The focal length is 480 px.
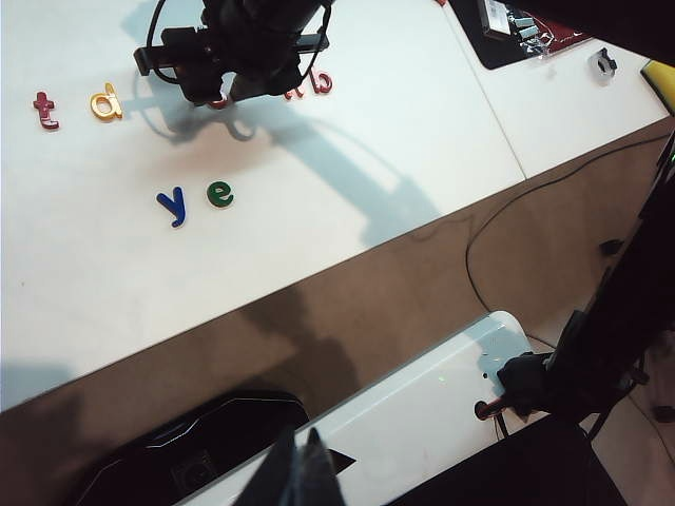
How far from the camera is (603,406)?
1.446ft

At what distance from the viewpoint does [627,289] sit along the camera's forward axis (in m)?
0.326

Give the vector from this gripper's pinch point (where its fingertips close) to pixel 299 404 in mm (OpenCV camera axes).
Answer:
(-101, 310, 1016)

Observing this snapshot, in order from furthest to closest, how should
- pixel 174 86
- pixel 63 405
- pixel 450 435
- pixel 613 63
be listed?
pixel 63 405 → pixel 613 63 → pixel 450 435 → pixel 174 86

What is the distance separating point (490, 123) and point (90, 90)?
470 millimetres

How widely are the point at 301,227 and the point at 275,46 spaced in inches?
7.08

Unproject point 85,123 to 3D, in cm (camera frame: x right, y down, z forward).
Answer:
(-22.5, -11.3, 41.6)

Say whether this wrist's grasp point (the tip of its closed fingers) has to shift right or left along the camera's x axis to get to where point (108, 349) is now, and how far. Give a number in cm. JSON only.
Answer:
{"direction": "left", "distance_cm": 17.9}

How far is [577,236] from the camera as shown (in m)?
1.787

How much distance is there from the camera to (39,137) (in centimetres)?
39.7

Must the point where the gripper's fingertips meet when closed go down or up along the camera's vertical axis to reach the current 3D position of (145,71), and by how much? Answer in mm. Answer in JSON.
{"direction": "up", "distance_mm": 173}

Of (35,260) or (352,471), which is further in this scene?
(352,471)

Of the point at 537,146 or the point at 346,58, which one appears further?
the point at 537,146

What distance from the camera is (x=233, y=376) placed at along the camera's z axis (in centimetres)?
113.6

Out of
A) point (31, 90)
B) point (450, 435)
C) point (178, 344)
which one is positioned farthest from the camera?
point (178, 344)

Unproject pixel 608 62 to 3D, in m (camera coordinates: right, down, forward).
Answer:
(0.425, -0.312, 0.781)

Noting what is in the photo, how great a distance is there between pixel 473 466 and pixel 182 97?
46.7 cm

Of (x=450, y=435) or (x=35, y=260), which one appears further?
(x=450, y=435)

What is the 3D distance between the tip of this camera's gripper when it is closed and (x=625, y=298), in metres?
0.312

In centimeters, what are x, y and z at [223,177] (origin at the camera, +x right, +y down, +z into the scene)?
(-11.8, -7.3, 45.7)

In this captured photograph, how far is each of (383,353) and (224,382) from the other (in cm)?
43.6

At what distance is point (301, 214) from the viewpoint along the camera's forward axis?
48.3cm

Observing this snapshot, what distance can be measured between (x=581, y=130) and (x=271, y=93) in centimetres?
51.1

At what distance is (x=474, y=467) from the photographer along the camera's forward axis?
493mm

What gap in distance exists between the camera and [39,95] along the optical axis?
1.318ft

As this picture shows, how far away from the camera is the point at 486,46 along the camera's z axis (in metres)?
0.669

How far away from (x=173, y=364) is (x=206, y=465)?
0.238m
